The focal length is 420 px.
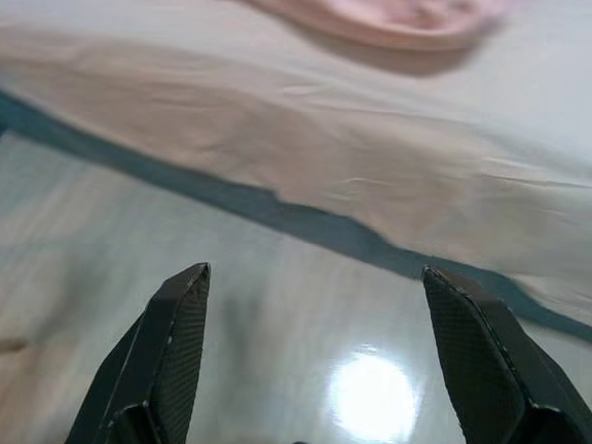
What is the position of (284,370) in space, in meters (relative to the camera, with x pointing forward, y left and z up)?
(0.669, 0.020, -0.238)

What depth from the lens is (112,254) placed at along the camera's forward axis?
799 millimetres

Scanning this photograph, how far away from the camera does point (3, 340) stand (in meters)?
0.776

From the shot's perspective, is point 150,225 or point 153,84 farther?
point 150,225

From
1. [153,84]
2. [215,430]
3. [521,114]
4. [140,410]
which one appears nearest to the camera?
[140,410]

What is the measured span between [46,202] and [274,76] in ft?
2.210

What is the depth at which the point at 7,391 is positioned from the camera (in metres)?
0.755

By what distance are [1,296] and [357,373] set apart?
2.271 ft

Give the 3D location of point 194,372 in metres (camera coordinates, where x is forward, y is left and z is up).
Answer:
(0.091, 0.022, -0.033)

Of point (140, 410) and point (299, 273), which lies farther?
point (299, 273)

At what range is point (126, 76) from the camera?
44.6 centimetres

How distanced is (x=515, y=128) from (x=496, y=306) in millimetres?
307

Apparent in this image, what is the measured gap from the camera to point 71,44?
0.447m

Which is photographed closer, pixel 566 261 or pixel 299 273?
pixel 566 261

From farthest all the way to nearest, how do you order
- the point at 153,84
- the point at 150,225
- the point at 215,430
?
the point at 150,225 → the point at 215,430 → the point at 153,84

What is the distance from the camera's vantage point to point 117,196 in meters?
0.829

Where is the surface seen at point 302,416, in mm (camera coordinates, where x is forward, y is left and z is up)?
(642, -10, -300)

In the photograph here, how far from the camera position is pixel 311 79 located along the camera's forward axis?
1.240 ft

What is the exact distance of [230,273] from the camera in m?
0.747

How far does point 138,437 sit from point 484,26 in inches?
14.92

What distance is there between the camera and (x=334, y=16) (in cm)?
33.7

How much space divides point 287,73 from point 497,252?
0.284 meters

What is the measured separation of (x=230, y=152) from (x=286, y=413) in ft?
1.350
